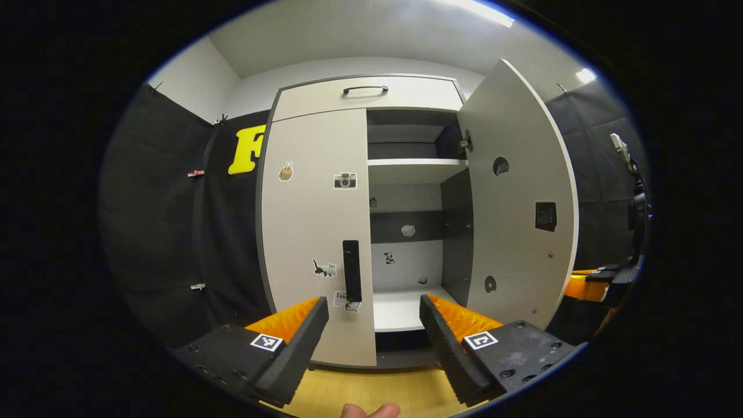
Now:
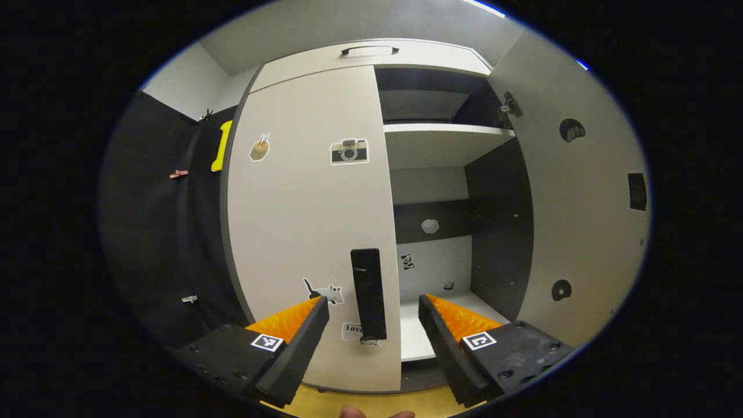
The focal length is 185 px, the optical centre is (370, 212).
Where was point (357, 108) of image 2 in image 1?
[352, 149]
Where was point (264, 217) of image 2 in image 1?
[288, 219]
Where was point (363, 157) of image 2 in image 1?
[353, 185]
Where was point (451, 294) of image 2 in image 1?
[426, 288]
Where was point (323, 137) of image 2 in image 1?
[328, 168]
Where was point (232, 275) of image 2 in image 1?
[259, 258]
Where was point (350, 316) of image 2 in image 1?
[339, 286]
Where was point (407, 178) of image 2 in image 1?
[392, 192]
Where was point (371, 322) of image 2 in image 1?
[351, 287]
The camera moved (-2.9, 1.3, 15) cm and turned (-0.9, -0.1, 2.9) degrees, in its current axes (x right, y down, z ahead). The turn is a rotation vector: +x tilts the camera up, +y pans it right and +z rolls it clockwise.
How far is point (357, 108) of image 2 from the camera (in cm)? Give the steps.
In image 1: (352, 149)
Lens distortion: too large to triangulate
Depth ≈ 23.5 cm
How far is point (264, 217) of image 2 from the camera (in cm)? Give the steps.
In image 1: (288, 219)
Lens distortion: too large to triangulate
Depth ≈ 23.5 cm
